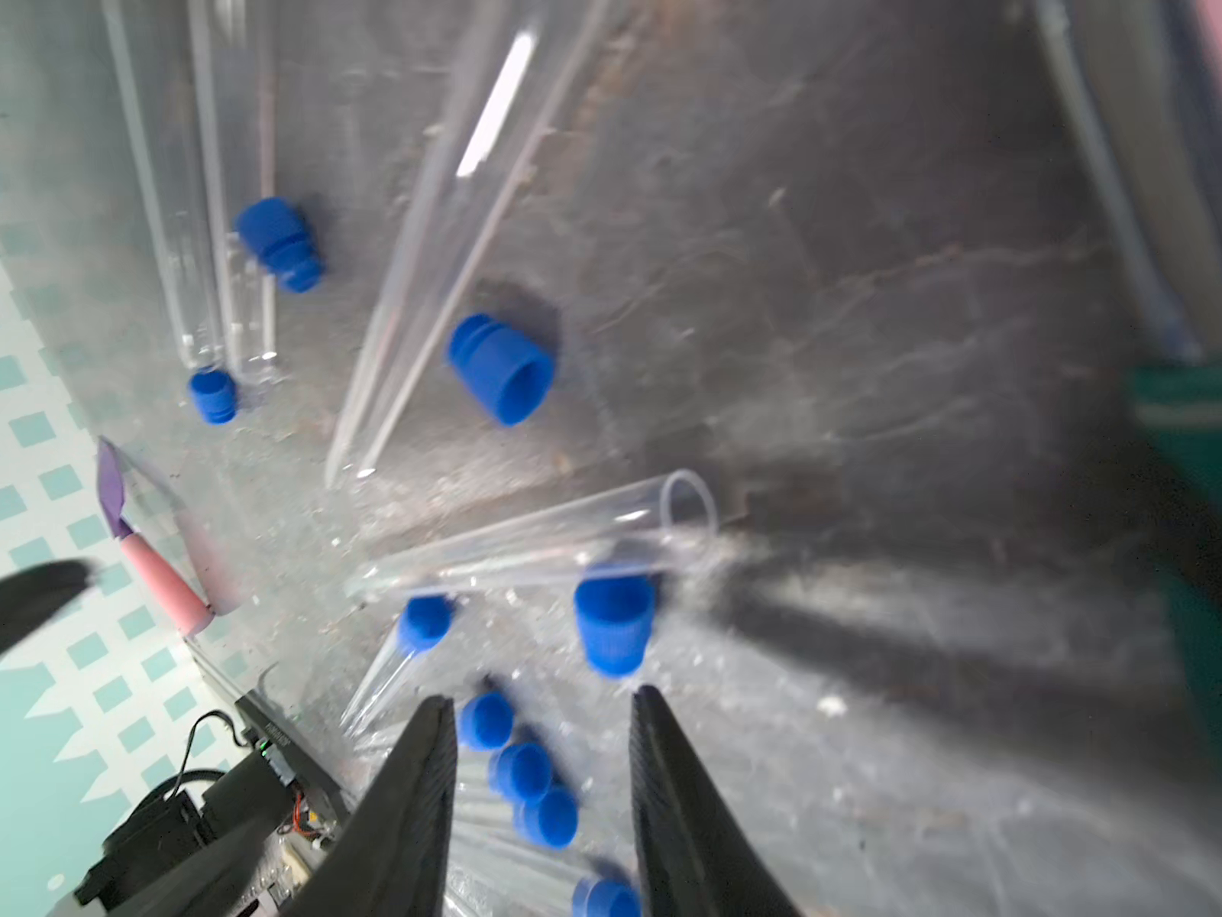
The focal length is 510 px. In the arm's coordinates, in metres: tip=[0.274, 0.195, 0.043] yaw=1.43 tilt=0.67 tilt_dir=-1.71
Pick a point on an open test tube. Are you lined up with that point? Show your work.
Open test tube: at (529, 548)
Spot straight below the gripper: (602, 661)
Gap right in the image ≈ -0.030 m
Gap up in the image ≈ 0.006 m
Image right, in the arm's axes = (cos(yaw), sin(yaw)) = (cos(1.43), sin(1.43)) = (0.140, 0.990)
Image up, in the arm's axes = (-sin(yaw), cos(yaw)) = (-0.990, 0.140)
Move = gap right × image right + gap up × image up = -0.030 × (0.140, 0.990) + 0.006 × (-0.990, 0.140) = (-0.010, -0.029) m
Goal = tip + move = (0.274, 0.195) + (-0.010, -0.029) = (0.264, 0.166) m
Distance to move = √((-0.010)² + (-0.029)²) = 0.031 m
Lined up (within 0.02 m)? 0.031 ≥ 0.02, so no
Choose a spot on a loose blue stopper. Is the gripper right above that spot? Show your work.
Loose blue stopper: at (612, 623)
Spot straight below the gripper: (602, 661)
Gap right in the image ≈ 0.002 m
Gap up in the image ≈ 0.012 m
Image right, in the arm's axes = (cos(yaw), sin(yaw)) = (cos(1.43), sin(1.43)) = (0.140, 0.990)
Image up, in the arm's axes = (-sin(yaw), cos(yaw)) = (-0.990, 0.140)
Move = gap right × image right + gap up × image up = 0.002 × (0.140, 0.990) + 0.012 × (-0.990, 0.140) = (-0.012, 0.004) m
Goal = tip + move = (0.274, 0.195) + (-0.012, 0.004) = (0.262, 0.199) m
Distance to move = √((-0.012)² + 0.004²) = 0.013 m
Lined up (within 0.02 m)? 0.013 < 0.02, so yes
